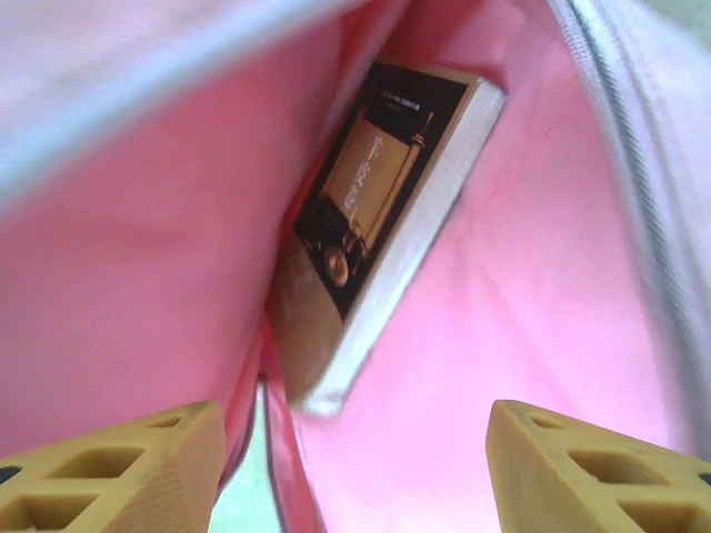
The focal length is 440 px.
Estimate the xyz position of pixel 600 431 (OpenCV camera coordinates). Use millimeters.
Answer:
(43, 30, 77)

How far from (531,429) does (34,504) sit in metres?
0.078

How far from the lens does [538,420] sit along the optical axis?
8.2 centimetres

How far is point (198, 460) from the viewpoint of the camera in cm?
8.1

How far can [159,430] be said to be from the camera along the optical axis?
0.254ft

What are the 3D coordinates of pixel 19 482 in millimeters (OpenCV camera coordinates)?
(-48, 31, 61)

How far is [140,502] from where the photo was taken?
0.061 meters

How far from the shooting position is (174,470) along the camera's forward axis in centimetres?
7.1

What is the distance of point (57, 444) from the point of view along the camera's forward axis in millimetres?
72

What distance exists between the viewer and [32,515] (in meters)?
0.060

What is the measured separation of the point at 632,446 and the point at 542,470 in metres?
0.017

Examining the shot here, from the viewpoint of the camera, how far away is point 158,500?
66mm

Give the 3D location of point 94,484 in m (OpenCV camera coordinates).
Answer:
(-0.037, 0.031, 0.061)

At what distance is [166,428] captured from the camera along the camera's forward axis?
78 millimetres

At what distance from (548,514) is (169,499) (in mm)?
60
